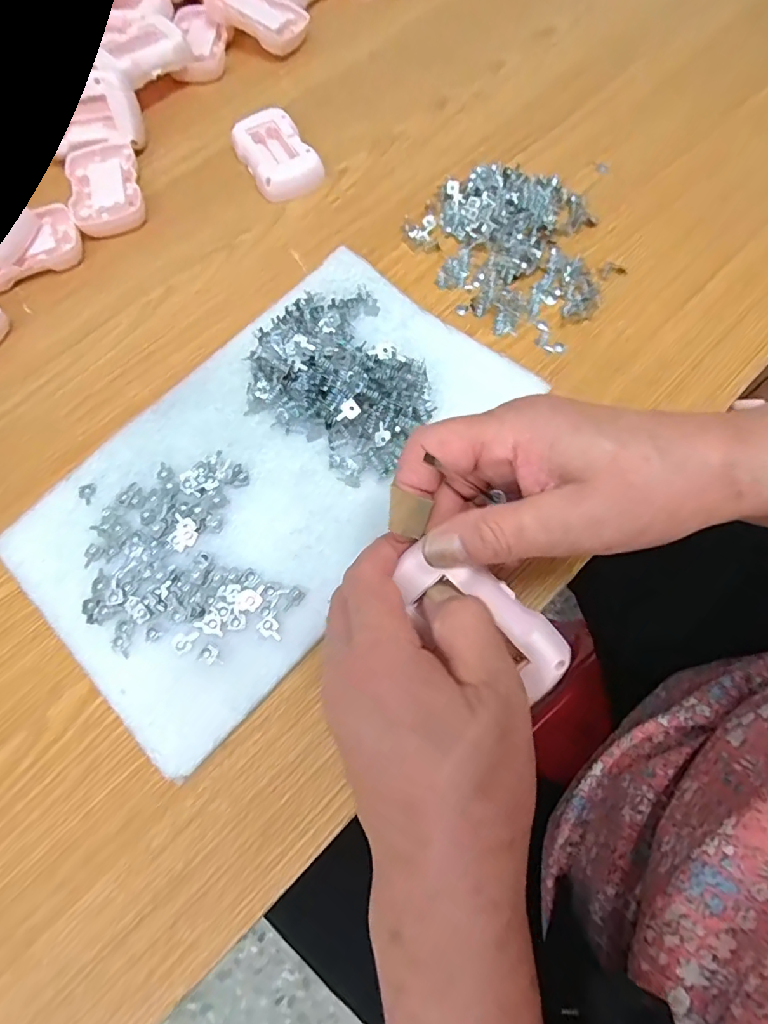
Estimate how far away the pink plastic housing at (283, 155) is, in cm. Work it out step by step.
Edges: (251, 115), (303, 195)
Physical size ≈ 7.7 cm
Size in the image = √((303 - 251)² + (195 - 115)²) = 95 px
Focal length ≈ 510 px
Depth = focal length × physical size / size in the image = 510 × 7.7 / 95 = 41.3 cm
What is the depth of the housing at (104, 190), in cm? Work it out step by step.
Edges: (103, 143), (103, 238)
Physical size ≈ 7.6 cm
Size in the image = 238 - 143 = 95 px
Depth = focal length × physical size / size in the image = 510 × 7.6 / 95 = 40.8 cm
